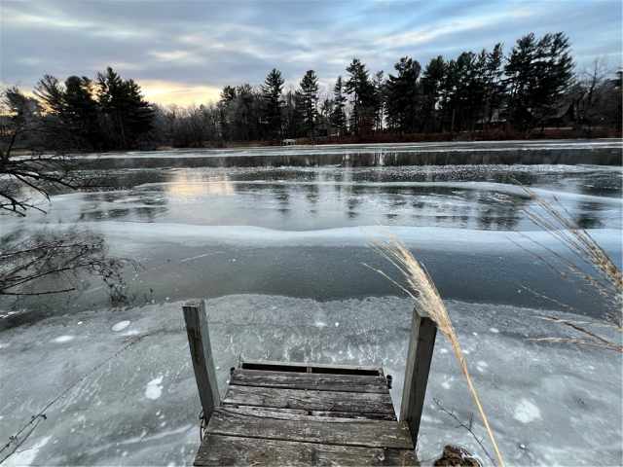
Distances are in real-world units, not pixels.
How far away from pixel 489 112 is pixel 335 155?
38.1 meters

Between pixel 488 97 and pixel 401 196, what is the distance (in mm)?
47692

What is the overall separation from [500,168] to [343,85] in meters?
40.9

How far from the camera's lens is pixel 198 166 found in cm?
2083

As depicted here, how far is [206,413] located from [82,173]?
20823 millimetres

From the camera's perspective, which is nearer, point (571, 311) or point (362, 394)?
point (362, 394)

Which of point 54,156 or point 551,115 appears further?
point 551,115

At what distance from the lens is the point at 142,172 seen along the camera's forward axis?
1888 centimetres

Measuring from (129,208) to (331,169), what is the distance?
10.9m

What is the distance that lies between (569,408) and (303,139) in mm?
50330

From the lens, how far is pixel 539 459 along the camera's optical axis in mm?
2121

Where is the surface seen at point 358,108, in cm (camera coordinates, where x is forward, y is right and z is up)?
(4762, 814, 2156)

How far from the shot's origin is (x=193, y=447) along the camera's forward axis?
226 cm

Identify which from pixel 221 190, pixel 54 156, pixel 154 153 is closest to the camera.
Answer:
pixel 54 156

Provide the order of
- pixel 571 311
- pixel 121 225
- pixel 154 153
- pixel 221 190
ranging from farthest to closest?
pixel 154 153 → pixel 221 190 → pixel 121 225 → pixel 571 311

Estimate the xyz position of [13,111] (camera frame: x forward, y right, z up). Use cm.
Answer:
(589, -636, 260)

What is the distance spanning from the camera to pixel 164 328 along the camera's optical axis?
3.73 metres

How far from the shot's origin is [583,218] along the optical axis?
739cm

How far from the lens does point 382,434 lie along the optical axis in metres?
1.96

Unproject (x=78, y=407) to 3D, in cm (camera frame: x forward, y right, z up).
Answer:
(265, -224, -167)

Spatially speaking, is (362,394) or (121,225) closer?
(362,394)

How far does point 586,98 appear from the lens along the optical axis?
43.2 metres

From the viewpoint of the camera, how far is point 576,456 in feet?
7.01
